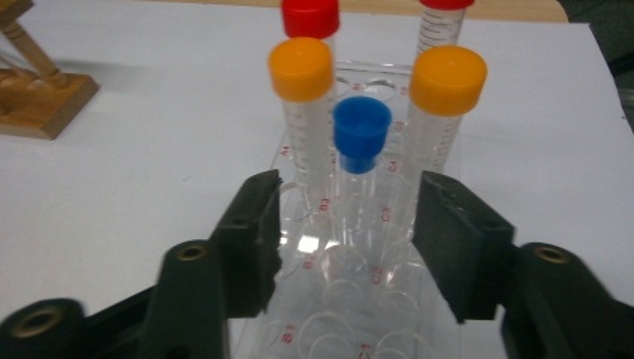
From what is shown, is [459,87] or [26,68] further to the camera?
[26,68]

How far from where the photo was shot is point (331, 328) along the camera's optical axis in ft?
0.532

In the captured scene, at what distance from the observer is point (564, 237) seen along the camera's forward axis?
18.6cm

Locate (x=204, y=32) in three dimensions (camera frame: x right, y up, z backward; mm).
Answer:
(-121, 158, -348)

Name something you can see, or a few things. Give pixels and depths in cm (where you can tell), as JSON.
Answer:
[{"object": "blue-capped tube", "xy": [361, 160], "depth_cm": 9.6}, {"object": "clear rack", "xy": [352, 298]}]

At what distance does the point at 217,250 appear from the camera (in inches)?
2.73

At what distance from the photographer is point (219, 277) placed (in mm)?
61

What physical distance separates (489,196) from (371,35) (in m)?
0.198

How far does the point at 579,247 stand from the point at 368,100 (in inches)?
6.74

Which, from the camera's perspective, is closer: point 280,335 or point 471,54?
point 471,54

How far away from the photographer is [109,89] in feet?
0.992

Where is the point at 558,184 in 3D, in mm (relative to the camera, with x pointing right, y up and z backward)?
(154, -4, -205)

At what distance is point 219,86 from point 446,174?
20.6 centimetres

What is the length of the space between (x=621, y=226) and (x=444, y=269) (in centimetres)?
17.7

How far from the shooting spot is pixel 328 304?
0.169m

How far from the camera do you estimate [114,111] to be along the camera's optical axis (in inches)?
11.13

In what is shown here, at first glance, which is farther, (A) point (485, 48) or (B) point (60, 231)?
(A) point (485, 48)

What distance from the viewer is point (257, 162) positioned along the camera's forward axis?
9.29 inches
